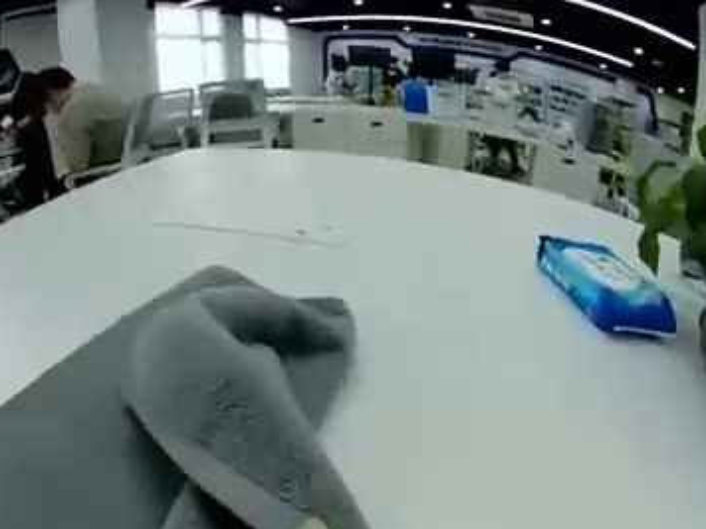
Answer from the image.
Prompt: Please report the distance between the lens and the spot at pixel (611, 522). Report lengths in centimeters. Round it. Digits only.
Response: 17

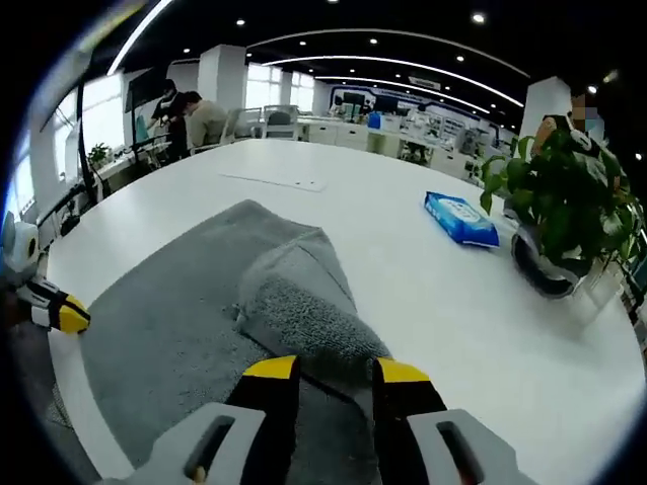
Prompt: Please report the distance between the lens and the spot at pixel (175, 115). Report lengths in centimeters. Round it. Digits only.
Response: 157

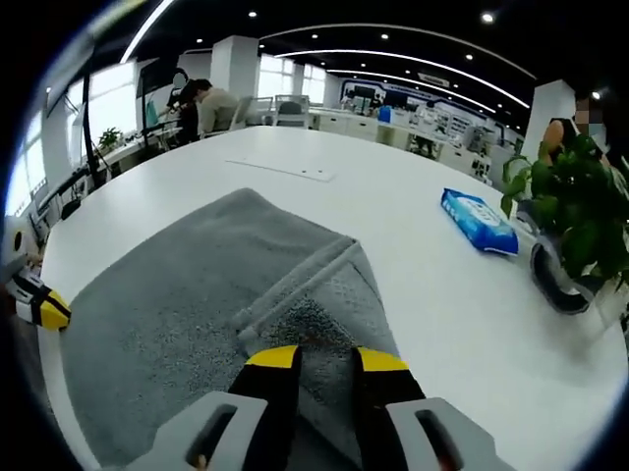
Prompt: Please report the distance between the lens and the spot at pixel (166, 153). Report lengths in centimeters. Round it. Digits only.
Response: 58

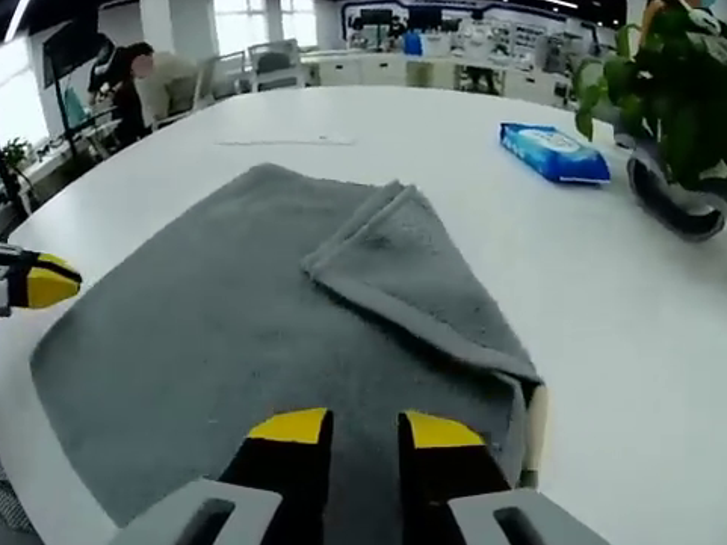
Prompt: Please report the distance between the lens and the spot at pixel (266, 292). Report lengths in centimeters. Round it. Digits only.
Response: 21

